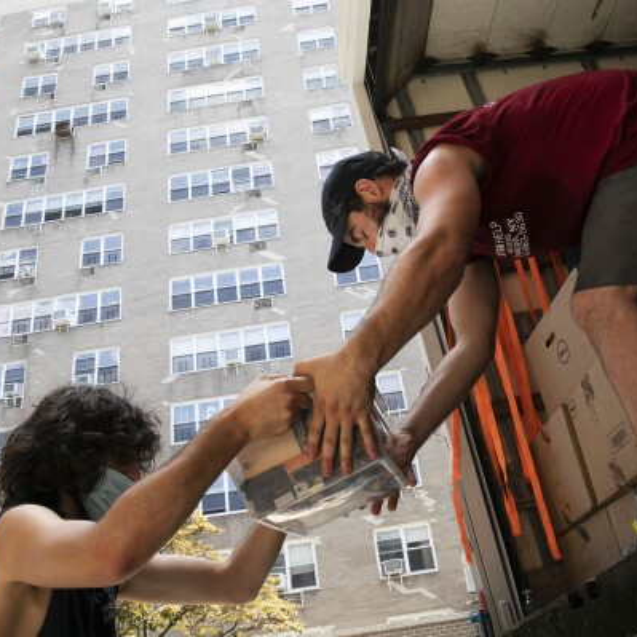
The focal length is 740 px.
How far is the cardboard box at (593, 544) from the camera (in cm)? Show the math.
Edge pixels: (563, 564), (614, 531)
Real size: about 23.4 cm
Apparent size = sqrt((614 - 563)^2 + (564 - 531)^2) = 61 px
Distance = focal length * real size / apparent size = 740 * 23.4 / 61 = 283.9 cm
